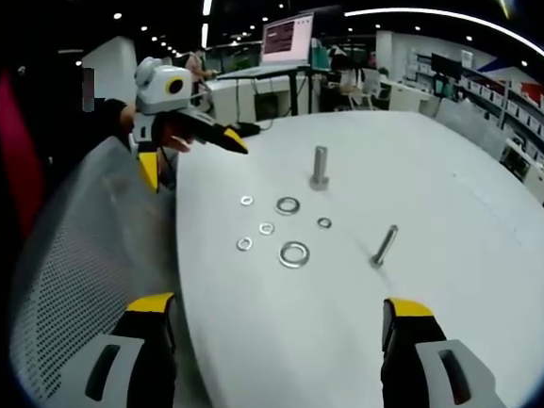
| the small washer at [290, 246] width estimate (cm) | 3 |
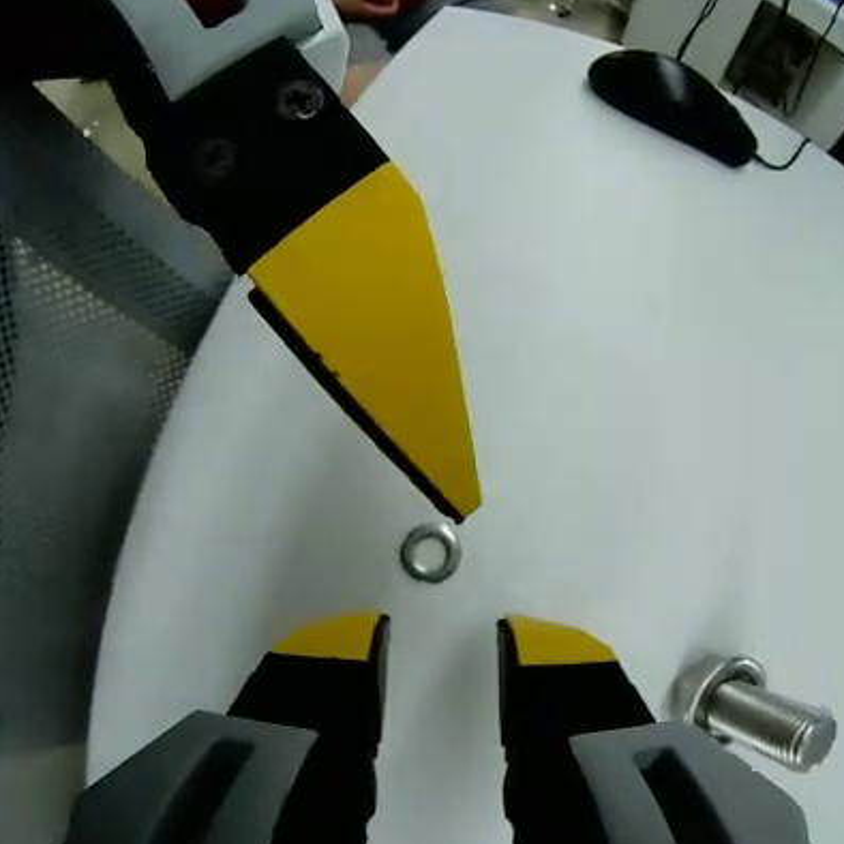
| the small metal washer at [440, 534] width estimate (cm) | 2 |
